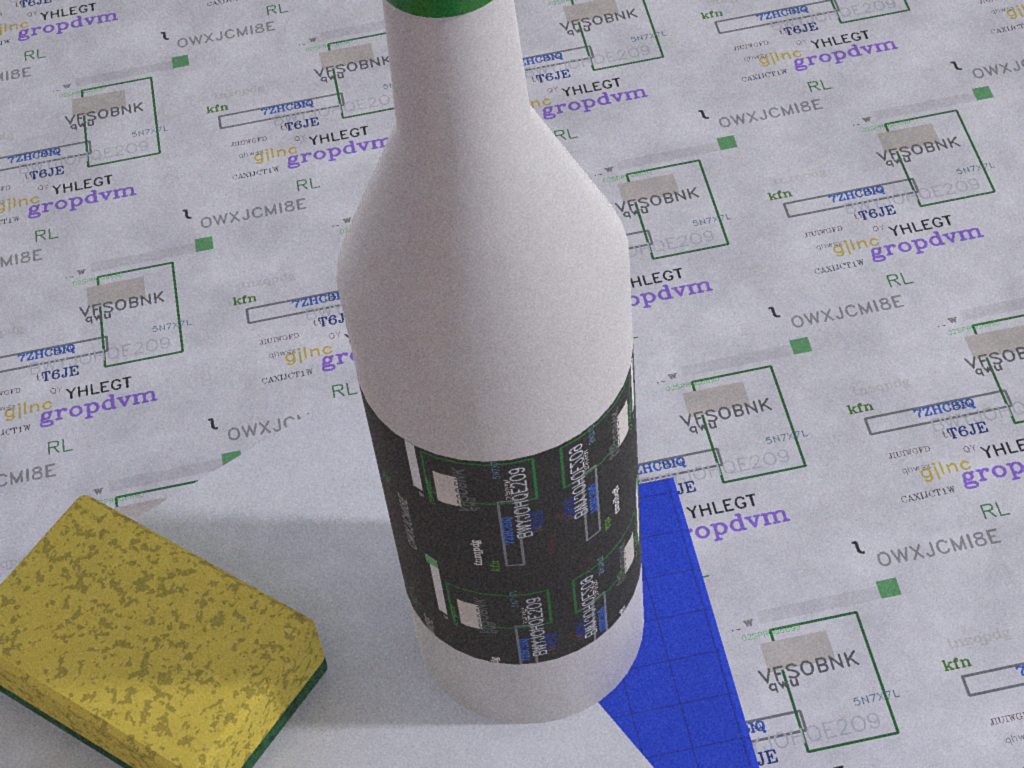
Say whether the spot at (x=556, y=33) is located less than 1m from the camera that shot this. No.
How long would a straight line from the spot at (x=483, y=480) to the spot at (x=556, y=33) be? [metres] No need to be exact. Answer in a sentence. The distance separating the spot at (x=483, y=480) and the spot at (x=556, y=33) is roughly 1.3m.
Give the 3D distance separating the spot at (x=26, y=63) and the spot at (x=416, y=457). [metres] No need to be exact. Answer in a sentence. As the crow flies, the spot at (x=26, y=63) to the spot at (x=416, y=457) is 1.4m.
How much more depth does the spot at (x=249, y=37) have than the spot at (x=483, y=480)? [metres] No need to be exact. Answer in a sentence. The spot at (x=249, y=37) is more remote from the camera than the spot at (x=483, y=480) by 1.3m.
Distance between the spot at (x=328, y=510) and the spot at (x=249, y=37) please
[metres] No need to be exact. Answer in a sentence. The straight-line distance between the spot at (x=328, y=510) and the spot at (x=249, y=37) is 1.2m.
